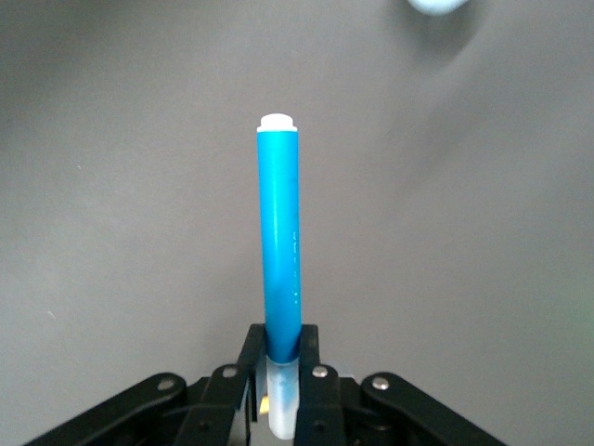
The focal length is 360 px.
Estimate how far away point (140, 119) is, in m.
0.35
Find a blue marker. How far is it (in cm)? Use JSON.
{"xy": [277, 134], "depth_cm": 13.0}
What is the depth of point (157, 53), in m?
0.34
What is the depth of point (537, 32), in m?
0.38
